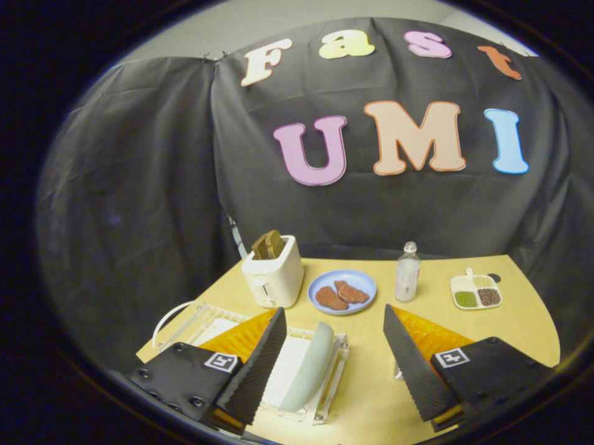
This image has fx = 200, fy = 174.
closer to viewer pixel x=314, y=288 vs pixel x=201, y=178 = pixel x=314, y=288
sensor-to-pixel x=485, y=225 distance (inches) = 20.8
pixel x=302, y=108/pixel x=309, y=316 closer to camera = pixel x=309, y=316
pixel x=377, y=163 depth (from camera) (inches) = 26.8
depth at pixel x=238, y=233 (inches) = 43.0
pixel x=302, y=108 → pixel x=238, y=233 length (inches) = 30.9
